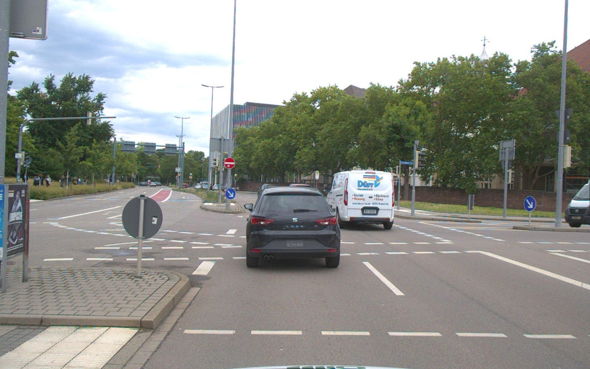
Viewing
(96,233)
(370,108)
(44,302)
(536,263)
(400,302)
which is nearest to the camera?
(44,302)

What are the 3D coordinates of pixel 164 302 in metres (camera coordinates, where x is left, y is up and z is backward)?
(1.67, -1.42, -6.12)

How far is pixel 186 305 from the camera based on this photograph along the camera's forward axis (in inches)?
257

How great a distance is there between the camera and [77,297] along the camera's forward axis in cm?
622

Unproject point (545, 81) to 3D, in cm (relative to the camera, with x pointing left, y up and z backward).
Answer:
(-2774, 1077, -5594)

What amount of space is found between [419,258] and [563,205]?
12.0 metres

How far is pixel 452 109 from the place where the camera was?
203ft

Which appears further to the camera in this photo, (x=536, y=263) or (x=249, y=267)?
(x=536, y=263)

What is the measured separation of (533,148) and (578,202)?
38.2 meters

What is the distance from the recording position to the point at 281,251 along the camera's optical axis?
789 centimetres

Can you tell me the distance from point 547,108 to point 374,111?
23185 millimetres

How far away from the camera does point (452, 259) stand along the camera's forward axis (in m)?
10.8

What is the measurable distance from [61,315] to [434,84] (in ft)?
210

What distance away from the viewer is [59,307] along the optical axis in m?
5.69

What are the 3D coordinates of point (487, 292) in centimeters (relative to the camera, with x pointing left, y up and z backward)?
(-281, -159, -742)

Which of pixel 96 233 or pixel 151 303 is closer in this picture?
pixel 151 303

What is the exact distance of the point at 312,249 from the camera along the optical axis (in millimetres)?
8108

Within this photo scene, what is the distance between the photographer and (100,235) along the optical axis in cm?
1441

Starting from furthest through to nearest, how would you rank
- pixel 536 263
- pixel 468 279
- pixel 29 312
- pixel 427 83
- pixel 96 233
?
1. pixel 427 83
2. pixel 96 233
3. pixel 536 263
4. pixel 468 279
5. pixel 29 312

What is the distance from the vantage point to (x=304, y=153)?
7922cm

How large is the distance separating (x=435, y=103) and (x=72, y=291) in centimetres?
6522

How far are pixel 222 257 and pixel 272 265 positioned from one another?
282 cm

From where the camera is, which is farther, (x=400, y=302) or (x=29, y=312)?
(x=400, y=302)
